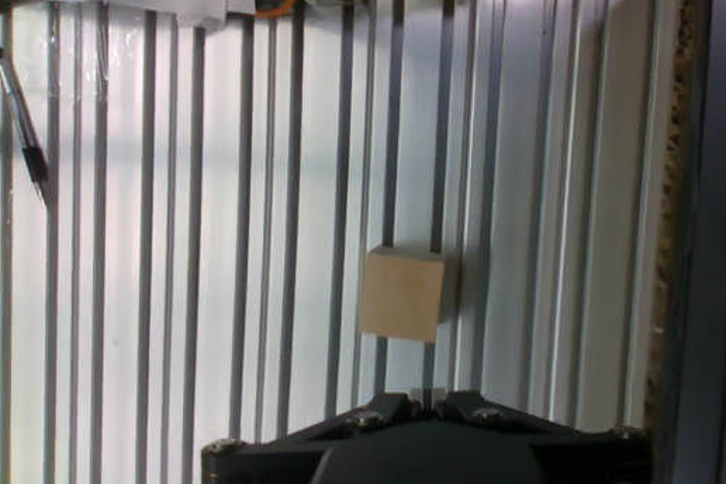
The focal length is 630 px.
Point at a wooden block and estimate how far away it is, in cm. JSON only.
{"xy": [401, 294], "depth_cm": 46.2}
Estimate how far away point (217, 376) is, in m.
0.534
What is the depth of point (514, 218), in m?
0.514
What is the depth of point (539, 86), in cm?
50.7
